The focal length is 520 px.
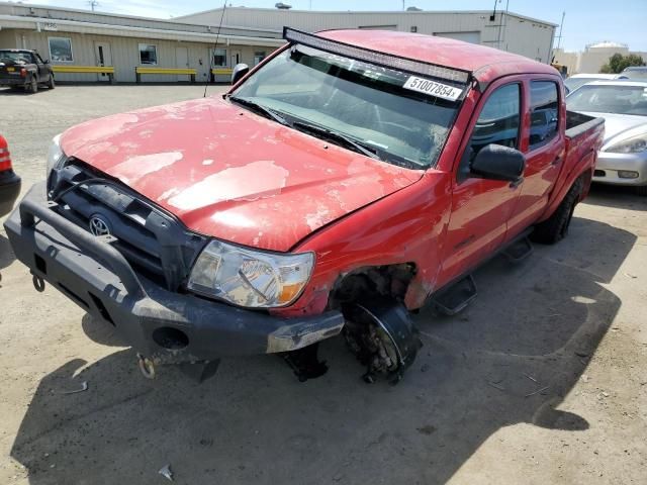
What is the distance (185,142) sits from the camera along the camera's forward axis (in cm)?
285

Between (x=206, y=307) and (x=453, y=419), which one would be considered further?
(x=453, y=419)

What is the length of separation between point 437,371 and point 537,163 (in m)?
1.90

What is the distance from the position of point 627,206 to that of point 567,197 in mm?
2795

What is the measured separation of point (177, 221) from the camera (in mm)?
2229

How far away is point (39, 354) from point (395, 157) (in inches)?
97.0

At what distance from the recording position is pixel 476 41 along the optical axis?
4106cm

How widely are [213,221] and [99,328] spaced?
1.77m

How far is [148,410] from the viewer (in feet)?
9.14

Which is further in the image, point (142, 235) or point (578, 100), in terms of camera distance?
point (578, 100)

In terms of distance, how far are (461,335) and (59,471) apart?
8.73 feet

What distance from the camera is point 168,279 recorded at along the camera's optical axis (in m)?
2.27

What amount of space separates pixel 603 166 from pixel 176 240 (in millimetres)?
7271

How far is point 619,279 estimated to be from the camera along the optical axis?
499 centimetres

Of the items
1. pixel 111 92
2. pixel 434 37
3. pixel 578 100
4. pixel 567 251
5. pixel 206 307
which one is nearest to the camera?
pixel 206 307

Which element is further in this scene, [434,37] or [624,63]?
[624,63]

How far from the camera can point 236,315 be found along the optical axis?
7.12 feet

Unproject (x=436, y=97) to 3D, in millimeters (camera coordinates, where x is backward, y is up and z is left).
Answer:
(-3137, 882, -685)

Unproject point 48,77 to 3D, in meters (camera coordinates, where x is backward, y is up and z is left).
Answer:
(-21.11, 6.76, 11.27)

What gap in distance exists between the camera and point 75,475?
2.35 meters

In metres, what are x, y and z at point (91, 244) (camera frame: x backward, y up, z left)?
(-2.29, -0.01, 1.03)

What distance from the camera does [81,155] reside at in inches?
110

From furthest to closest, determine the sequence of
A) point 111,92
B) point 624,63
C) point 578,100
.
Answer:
point 624,63 > point 111,92 > point 578,100
